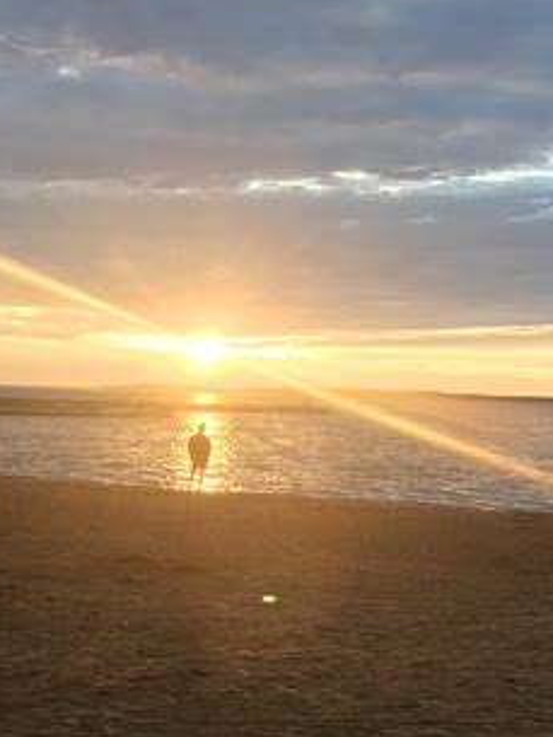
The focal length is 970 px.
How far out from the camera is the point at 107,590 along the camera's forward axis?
47.8 ft

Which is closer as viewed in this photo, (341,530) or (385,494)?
(341,530)

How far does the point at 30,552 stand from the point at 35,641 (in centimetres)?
715

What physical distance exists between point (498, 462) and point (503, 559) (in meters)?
50.1

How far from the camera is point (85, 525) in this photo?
888 inches

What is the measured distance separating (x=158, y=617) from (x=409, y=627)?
11.1ft

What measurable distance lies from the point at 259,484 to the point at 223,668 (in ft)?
122

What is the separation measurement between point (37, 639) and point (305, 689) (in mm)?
3525

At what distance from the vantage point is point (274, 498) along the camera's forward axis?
31.3m

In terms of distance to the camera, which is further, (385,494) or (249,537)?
(385,494)

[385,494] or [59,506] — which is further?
[385,494]

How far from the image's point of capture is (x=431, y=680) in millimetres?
10162

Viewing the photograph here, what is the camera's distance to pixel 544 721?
8865 millimetres

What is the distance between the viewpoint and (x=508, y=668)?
10.9 m

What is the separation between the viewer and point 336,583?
16094 millimetres

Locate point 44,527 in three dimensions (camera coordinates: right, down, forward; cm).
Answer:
(-531, 368, 2175)

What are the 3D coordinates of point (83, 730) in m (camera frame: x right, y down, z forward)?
(-1.64, 3.09, 7.94)

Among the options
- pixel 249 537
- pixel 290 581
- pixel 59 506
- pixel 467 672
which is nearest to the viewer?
pixel 467 672

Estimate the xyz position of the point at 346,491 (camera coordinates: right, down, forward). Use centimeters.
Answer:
(320, 574, 4428)

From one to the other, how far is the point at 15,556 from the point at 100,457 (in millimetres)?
43653

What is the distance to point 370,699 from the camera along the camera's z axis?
9291mm

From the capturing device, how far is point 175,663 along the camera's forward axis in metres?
10.4

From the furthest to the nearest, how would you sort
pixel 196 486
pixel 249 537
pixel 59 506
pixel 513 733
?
pixel 196 486 > pixel 59 506 > pixel 249 537 > pixel 513 733
